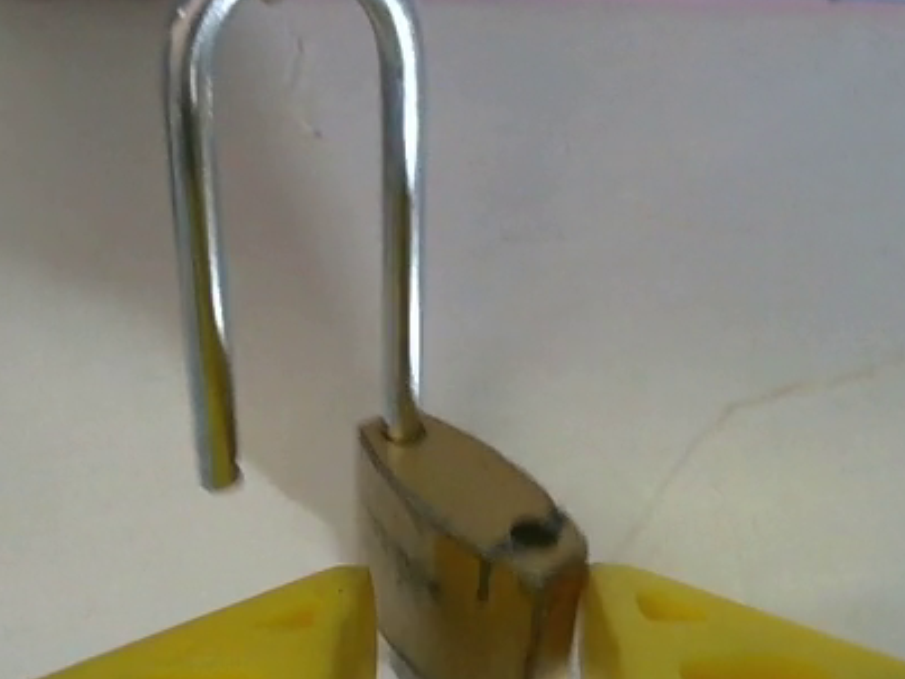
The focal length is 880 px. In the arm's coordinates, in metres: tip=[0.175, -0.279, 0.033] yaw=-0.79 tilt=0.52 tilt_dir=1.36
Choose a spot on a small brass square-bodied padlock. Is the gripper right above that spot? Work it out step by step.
Small brass square-bodied padlock: at (464, 565)
Where the gripper would land: (475, 611)
Offset right in the picture ~ 0.001 m
Offset up in the picture ~ 0.006 m
Picture right, in the arm's axes = (cos(yaw), sin(yaw)) = (cos(-0.79), sin(-0.79)) = (0.704, -0.710)
Picture up, in the arm's axes = (-sin(yaw), cos(yaw)) = (0.710, 0.704)
Move = offset right * picture right + offset up * picture up = 0.001 * (0.704, -0.710) + 0.006 * (0.710, 0.704) = (0.005, 0.004) m
Goal = tip + move = (0.175, -0.279) + (0.005, 0.004) = (0.180, -0.275) m
Length of the move = sqrt(0.005**2 + 0.004**2) = 0.006 m
Lined up (within 0.02 m)? 0.006 < 0.02, so yes
